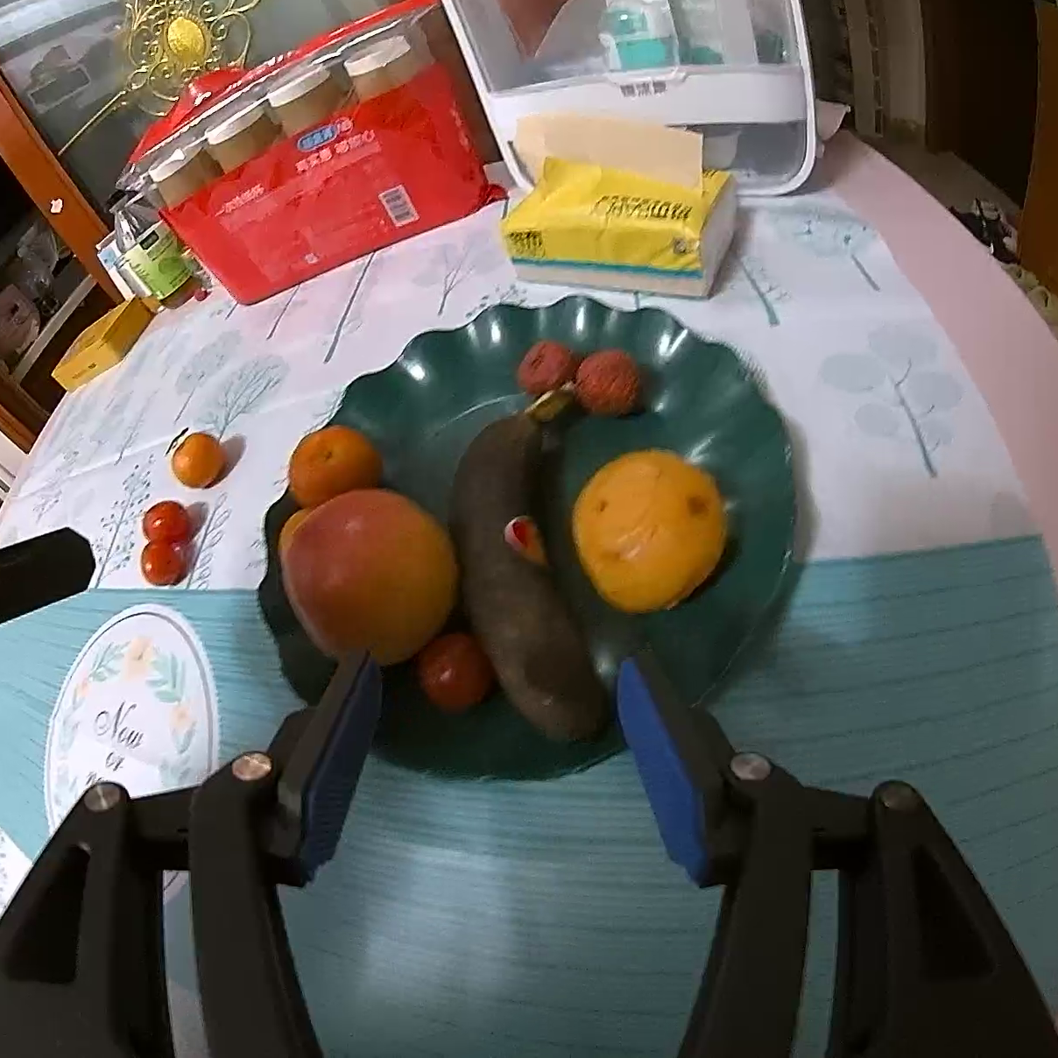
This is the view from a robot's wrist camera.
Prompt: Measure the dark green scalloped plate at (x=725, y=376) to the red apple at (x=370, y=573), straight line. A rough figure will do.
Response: roughly 17 centimetres

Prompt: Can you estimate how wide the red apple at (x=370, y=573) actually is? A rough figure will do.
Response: roughly 6 centimetres

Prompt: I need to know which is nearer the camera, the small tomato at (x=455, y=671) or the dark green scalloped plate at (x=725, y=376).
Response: the small tomato

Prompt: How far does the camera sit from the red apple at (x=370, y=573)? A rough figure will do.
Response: roughly 17 centimetres

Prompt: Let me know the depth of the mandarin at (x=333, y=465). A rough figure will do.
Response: roughly 24 centimetres

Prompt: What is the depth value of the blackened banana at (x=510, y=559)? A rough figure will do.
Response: roughly 19 centimetres

